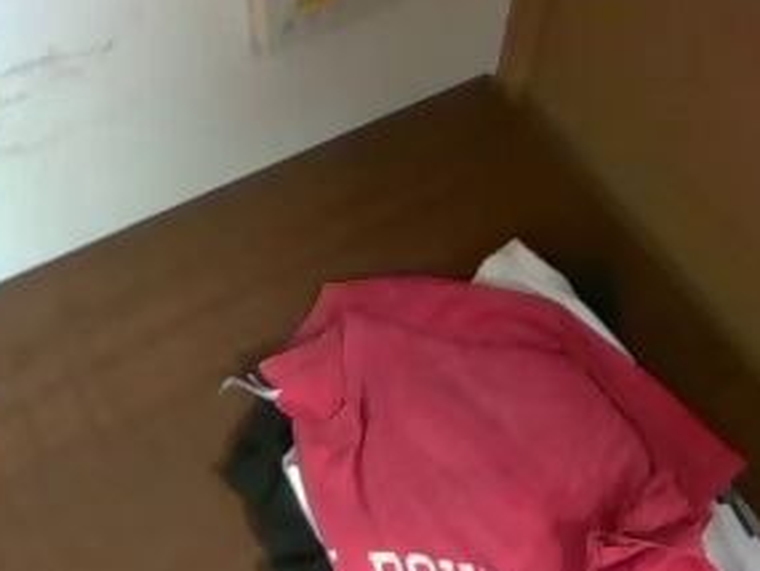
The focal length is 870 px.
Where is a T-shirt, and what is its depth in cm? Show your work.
Position in the image: (513, 473)
Opposite edges: (321, 529), (700, 529)
Span in pixels = 700 − 321 = 379 px
True span ≈ 23.7 cm
Depth = focal length × true span / span in pixels = 870 × 23.7 / 379 = 54.4 cm
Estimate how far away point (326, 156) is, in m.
0.744
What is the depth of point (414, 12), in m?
0.674
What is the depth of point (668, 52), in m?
0.612
